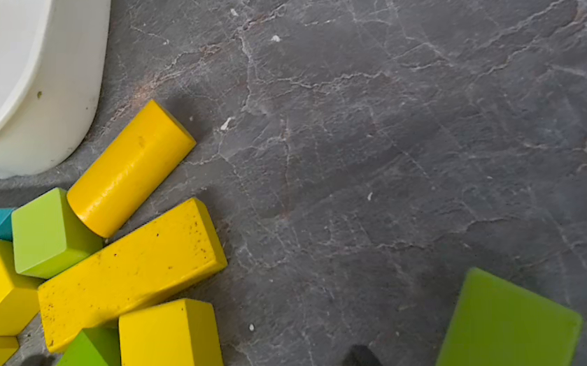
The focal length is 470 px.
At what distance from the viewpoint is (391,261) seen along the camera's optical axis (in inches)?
7.76

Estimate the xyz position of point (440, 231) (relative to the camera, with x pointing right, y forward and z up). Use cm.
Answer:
(5.2, 19.6, -1.6)

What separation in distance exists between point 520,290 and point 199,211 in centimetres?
11.6

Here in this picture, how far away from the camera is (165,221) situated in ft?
0.676

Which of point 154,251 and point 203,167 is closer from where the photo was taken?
point 154,251

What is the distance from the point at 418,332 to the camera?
7.47 inches

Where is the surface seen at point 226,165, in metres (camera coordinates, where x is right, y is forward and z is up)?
(-0.033, 0.223, 0.008)

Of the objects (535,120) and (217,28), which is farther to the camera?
(217,28)

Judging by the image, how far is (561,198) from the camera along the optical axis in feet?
0.626

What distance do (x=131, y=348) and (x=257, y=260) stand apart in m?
0.061

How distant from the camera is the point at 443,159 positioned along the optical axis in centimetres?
20.2

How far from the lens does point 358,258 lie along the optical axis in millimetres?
200

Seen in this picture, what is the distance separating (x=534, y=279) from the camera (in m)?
0.187

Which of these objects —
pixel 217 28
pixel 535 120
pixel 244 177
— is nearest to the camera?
pixel 535 120

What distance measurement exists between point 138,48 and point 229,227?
0.375ft

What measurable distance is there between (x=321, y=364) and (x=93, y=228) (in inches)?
4.32

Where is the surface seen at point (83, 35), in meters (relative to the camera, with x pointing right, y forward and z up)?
(-0.111, 0.226, 0.073)

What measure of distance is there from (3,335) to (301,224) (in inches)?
6.10

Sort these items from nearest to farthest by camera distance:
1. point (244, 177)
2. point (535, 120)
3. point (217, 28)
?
point (535, 120) < point (244, 177) < point (217, 28)

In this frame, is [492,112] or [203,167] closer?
[492,112]

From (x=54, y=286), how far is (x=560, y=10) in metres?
0.242

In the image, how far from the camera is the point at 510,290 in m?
0.161

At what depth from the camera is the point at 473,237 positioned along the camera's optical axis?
19.4 centimetres
